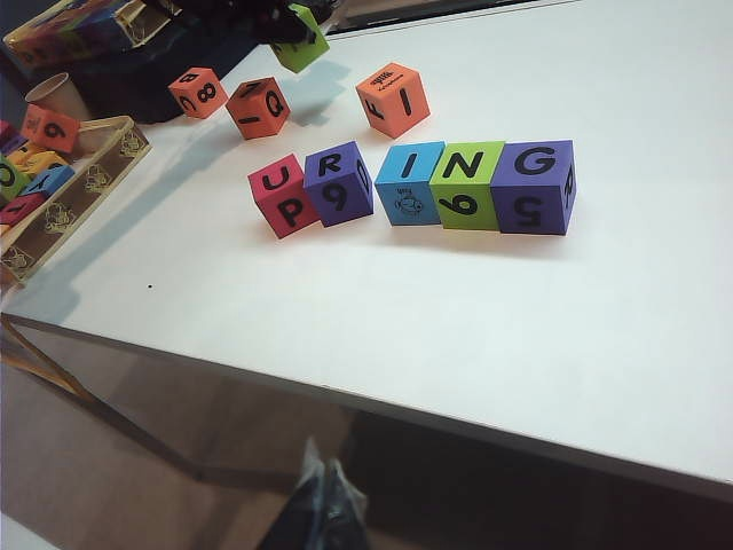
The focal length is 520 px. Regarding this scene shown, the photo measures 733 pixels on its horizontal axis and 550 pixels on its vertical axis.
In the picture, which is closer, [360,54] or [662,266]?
[662,266]

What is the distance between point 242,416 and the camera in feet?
4.364

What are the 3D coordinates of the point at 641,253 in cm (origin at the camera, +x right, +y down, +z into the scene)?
(18.8, -1.4, 36.6)

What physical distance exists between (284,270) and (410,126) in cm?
21.7

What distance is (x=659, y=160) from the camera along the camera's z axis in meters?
0.418

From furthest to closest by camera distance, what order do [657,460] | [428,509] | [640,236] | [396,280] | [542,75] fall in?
[428,509] > [542,75] > [396,280] > [640,236] > [657,460]

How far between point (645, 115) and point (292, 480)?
3.346 feet

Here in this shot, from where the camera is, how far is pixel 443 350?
36.9 centimetres

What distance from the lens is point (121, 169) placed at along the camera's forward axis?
2.376ft

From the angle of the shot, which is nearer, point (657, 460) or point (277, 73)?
point (657, 460)

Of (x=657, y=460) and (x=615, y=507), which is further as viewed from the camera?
(x=615, y=507)

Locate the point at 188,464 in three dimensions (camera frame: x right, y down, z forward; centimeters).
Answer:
(-45.5, 47.1, 128.9)

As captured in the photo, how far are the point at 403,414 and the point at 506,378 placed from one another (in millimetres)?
74

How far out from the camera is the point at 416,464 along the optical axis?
1100mm

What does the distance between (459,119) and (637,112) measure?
167mm

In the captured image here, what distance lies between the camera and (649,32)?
53.4 cm

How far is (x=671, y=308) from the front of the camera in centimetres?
33.3

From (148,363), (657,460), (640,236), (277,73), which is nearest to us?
(657,460)

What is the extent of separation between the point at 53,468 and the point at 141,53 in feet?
3.951

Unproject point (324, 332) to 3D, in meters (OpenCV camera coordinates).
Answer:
(-0.039, 0.048, 0.417)

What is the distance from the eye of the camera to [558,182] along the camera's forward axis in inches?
14.44

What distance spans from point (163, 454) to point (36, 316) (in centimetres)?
76.1

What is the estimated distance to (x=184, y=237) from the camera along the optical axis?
57.7cm
